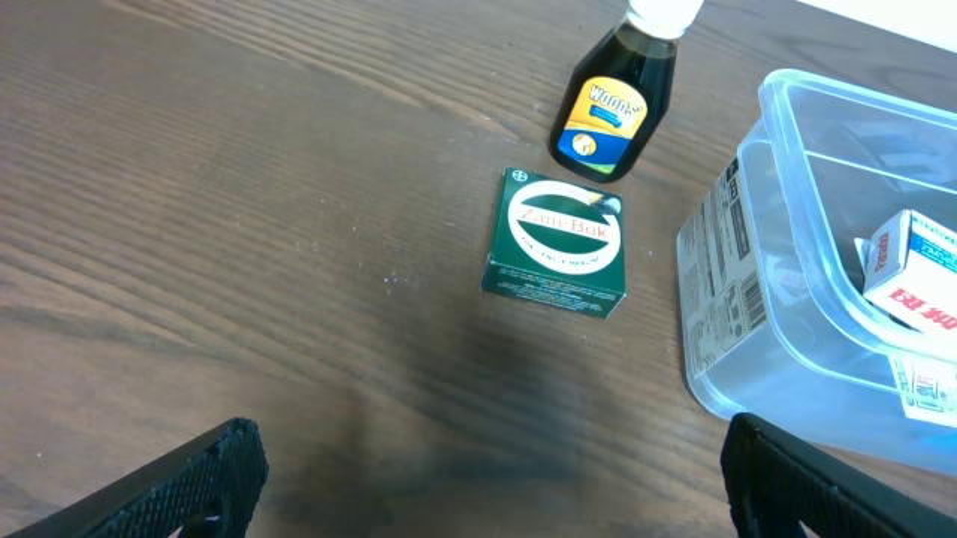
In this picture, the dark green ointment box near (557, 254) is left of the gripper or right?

Right, no doubt.

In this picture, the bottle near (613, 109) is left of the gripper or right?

Right, no doubt.

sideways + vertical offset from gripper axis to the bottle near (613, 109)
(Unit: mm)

Go 69 millimetres right and 36 millimetres up.

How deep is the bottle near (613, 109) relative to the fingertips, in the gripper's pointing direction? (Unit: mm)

Something like 193 millimetres.

